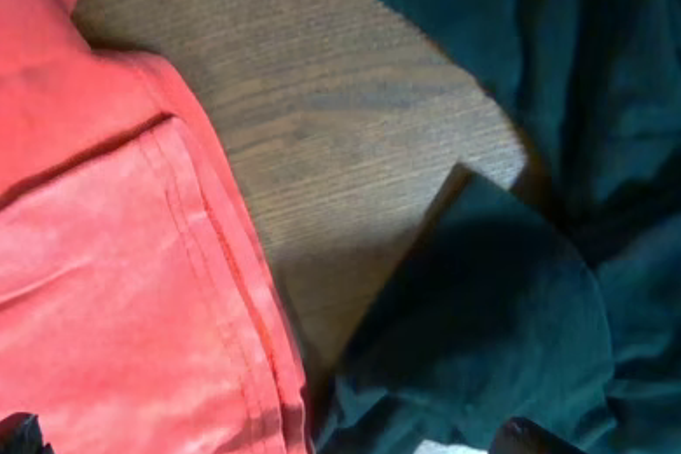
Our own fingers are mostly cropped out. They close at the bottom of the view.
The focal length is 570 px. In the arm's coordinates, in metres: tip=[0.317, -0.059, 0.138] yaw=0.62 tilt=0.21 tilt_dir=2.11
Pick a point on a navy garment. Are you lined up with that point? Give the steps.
Navy garment: pixel (608, 320)
Spot straight below the gripper: (263, 248)
Error right in the picture ≈ 0.124 m
Error up in the picture ≈ -0.019 m
Picture right, in the arm's axes = (cos(yaw), sin(yaw)) = (cos(0.62), sin(0.62)) = (0.814, 0.581)
Picture up, in the arm's axes = (-sin(yaw), cos(yaw)) = (-0.581, 0.814)
Move = error right × picture right + error up × picture up = 0.124 × (0.814, 0.581) + (-0.019) × (-0.581, 0.814) = (0.112, 0.057) m
New position = tip + move = (0.317, -0.059) + (0.112, 0.057) = (0.429, -0.002) m
Distance to move = √(0.112² + 0.057²) = 0.126 m
Lined up (within 0.02 m)? 0.126 ≥ 0.02, so no
